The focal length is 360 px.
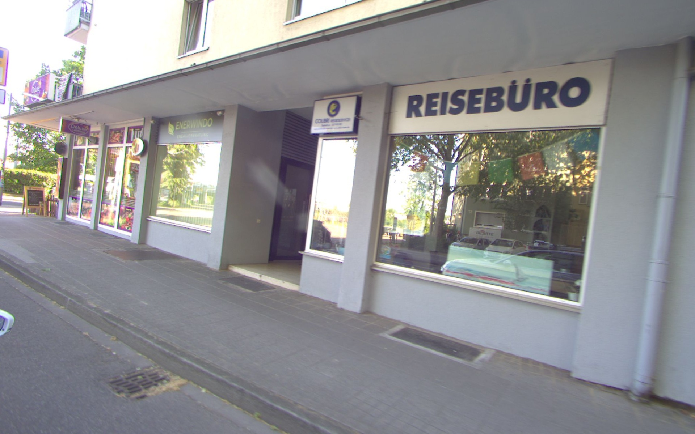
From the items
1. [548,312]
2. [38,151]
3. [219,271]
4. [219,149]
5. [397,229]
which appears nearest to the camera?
[548,312]

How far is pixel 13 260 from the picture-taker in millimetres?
6042

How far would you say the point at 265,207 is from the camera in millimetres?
7771

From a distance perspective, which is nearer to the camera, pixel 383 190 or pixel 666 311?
pixel 666 311

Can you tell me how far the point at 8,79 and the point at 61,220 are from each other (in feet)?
18.9

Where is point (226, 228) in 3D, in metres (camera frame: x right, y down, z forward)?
(-2.40, 0.04, 7.02)

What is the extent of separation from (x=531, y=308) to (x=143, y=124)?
9.71 meters

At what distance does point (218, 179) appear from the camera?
846 cm

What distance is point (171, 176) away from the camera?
9626 millimetres

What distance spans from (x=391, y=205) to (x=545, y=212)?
5547 mm

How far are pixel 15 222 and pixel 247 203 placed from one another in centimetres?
947

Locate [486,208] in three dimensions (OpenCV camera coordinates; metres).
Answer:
(3.68, -0.48, 9.55)

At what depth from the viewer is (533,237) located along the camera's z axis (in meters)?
8.88

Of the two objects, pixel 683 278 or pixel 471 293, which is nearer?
pixel 683 278

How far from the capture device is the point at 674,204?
10.2 feet

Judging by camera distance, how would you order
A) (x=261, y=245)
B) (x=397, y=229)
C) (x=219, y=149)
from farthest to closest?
(x=219, y=149)
(x=261, y=245)
(x=397, y=229)

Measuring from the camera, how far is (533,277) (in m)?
4.11

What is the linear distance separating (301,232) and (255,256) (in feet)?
5.79

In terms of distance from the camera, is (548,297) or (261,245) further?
(261,245)

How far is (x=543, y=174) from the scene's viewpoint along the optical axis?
403cm

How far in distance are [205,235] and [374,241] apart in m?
4.30

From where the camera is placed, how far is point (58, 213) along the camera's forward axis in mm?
12979

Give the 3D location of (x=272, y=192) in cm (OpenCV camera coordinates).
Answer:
(-169, -73, 789)
